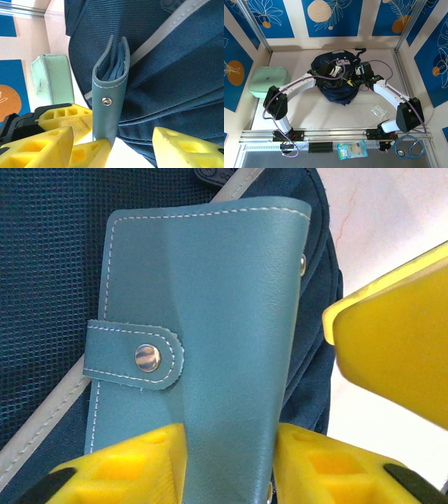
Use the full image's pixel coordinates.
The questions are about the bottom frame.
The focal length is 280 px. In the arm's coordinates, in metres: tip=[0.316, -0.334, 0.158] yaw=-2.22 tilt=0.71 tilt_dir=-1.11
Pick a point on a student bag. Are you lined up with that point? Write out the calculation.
Student bag: pixel (49, 259)
Spot straight below the gripper: (228, 437)
Offset right in the image ≈ -0.066 m
Offset up in the image ≈ 0.070 m
Image right, in the arm's axes = (cos(yaw), sin(yaw)) = (cos(-2.22), sin(-2.22)) = (-0.605, -0.797)
Image up, in the arm's axes = (-sin(yaw), cos(yaw)) = (0.797, -0.605)
Move = offset right × image right + offset up × image up = -0.066 × (-0.605, -0.797) + 0.070 × (0.797, -0.605) = (0.096, 0.010) m
Goal = tip + move = (0.316, -0.334) + (0.096, 0.010) = (0.412, -0.324) m
Distance to move = √(0.096² + 0.010²) = 0.097 m
Lined up (within 0.02 m)? 0.097 ≥ 0.02, so no
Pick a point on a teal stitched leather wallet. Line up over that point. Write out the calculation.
Teal stitched leather wallet: pixel (210, 308)
Spot straight below the gripper: (228, 437)
Offset right in the image ≈ -0.011 m
Offset up in the image ≈ 0.042 m
Image right, in the arm's axes = (cos(yaw), sin(yaw)) = (cos(-2.22), sin(-2.22)) = (-0.605, -0.797)
Image up, in the arm's axes = (-sin(yaw), cos(yaw)) = (0.797, -0.605)
Move = offset right × image right + offset up × image up = -0.011 × (-0.605, -0.797) + 0.042 × (0.797, -0.605) = (0.040, -0.017) m
Goal = tip + move = (0.316, -0.334) + (0.040, -0.017) = (0.356, -0.351) m
Distance to move = √(0.040² + (-0.017)²) = 0.043 m
Lined up before the move (within 0.02 m)? 0.043 ≥ 0.02, so no
